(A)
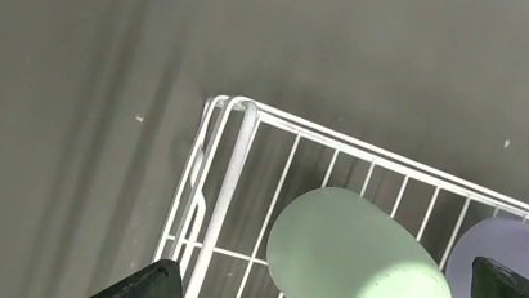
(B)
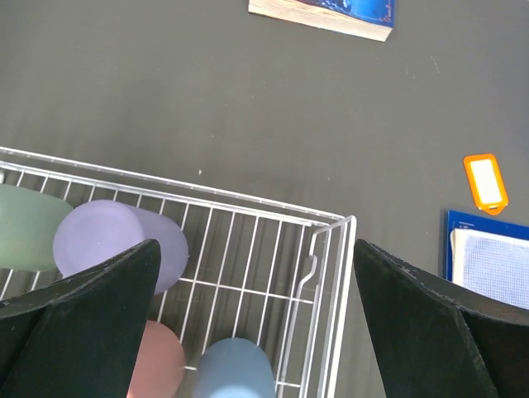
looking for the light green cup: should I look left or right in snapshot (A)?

right

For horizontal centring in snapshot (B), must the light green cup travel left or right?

right

